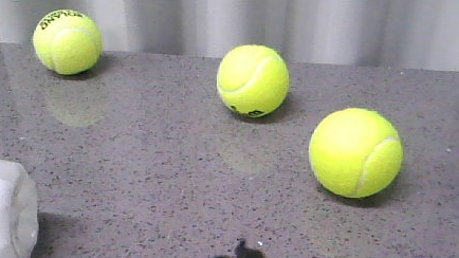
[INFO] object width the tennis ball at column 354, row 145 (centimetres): 6.5
